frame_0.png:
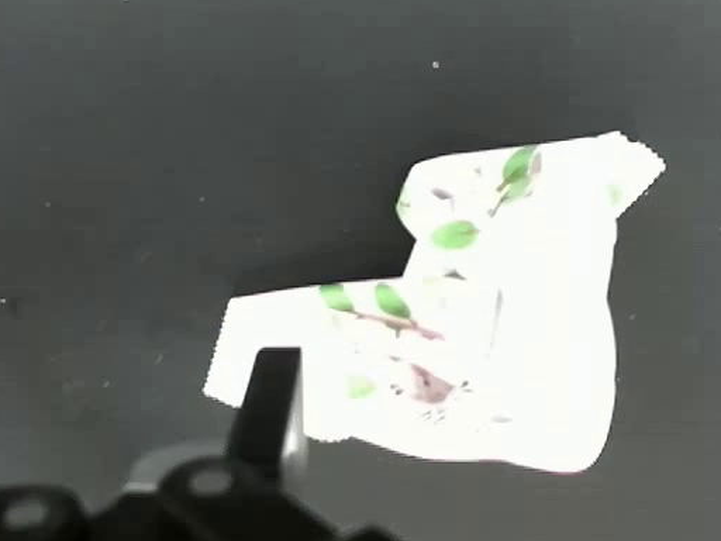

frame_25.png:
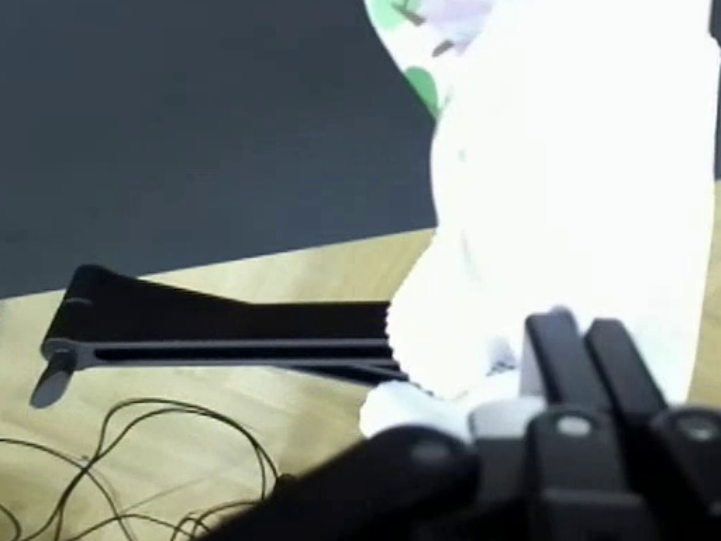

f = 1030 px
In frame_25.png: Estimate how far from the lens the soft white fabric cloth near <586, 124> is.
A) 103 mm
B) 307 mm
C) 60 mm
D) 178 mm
D)
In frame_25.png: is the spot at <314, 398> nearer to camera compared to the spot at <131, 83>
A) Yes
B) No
B)
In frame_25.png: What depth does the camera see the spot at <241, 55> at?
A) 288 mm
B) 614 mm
B)
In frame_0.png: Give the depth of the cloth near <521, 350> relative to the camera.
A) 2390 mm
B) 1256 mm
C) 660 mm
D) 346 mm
D)
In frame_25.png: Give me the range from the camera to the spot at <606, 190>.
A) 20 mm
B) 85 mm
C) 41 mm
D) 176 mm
D)
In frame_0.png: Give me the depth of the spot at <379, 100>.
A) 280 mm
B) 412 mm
B)
